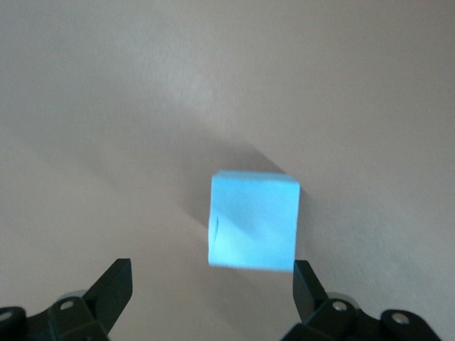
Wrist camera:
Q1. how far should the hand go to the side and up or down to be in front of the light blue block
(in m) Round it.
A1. right 0.03 m, then up 0.04 m

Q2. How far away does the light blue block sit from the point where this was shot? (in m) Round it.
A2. 0.18 m

